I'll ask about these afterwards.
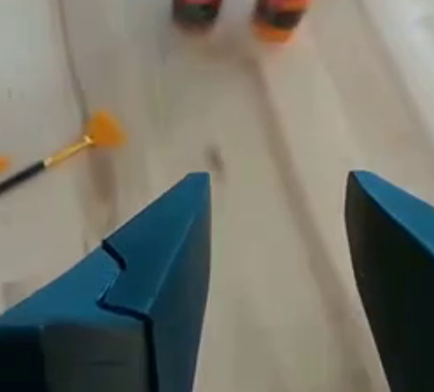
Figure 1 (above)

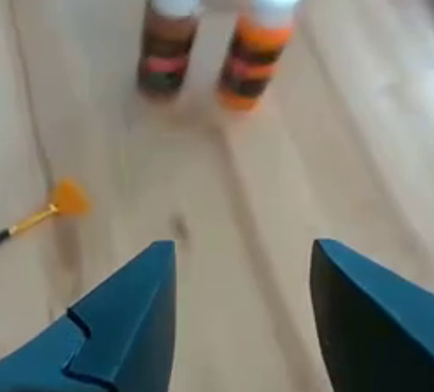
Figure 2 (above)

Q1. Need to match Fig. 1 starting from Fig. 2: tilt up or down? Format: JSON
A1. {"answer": "down"}

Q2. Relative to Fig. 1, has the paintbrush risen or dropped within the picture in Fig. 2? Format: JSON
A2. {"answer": "dropped"}

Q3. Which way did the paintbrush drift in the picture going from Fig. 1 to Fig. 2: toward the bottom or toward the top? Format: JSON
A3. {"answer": "toward the bottom"}

